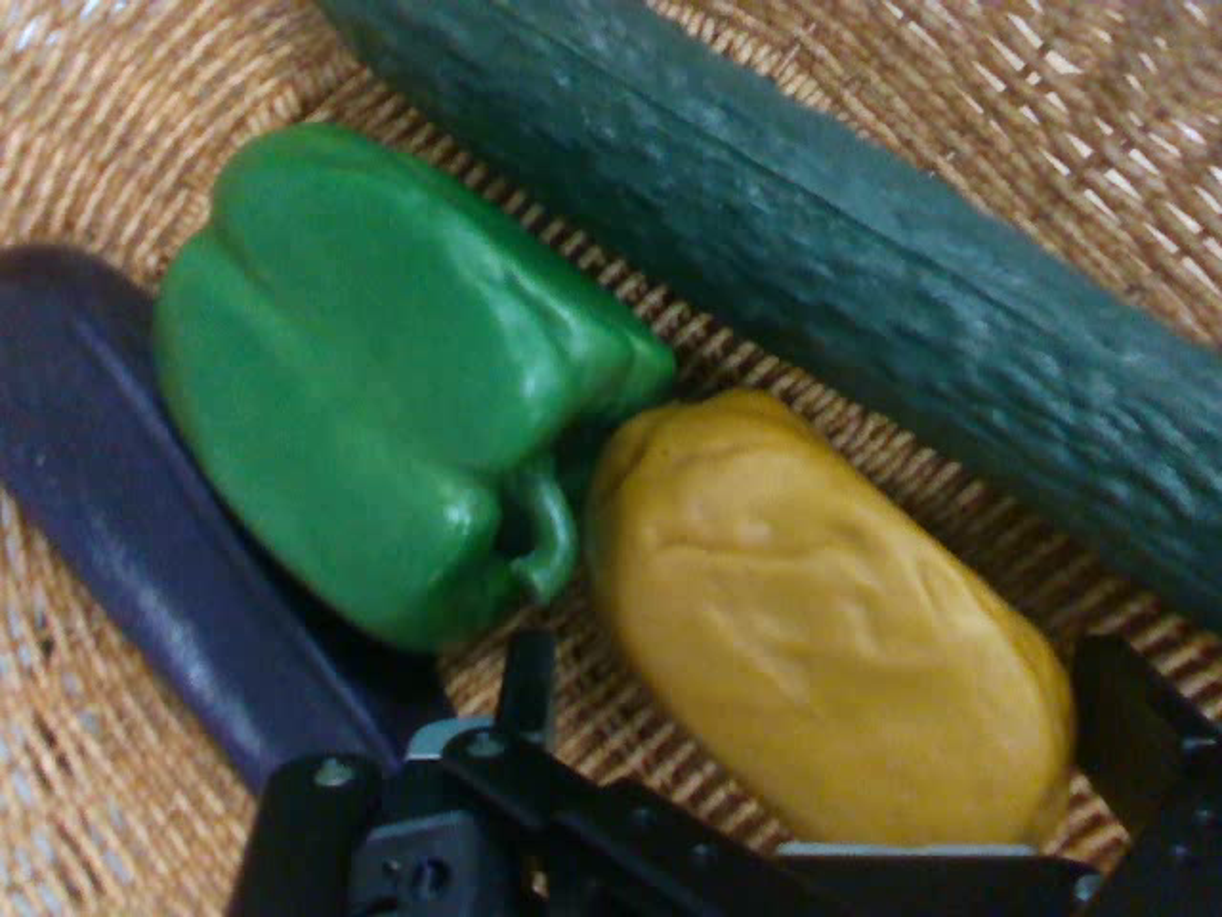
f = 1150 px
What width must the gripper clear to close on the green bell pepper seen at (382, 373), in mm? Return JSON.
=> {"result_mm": 80}
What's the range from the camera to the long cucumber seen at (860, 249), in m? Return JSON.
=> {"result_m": 0.175}
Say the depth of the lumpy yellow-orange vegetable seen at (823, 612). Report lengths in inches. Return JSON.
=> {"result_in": 6.5}
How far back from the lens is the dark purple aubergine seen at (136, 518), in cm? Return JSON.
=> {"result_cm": 20.3}
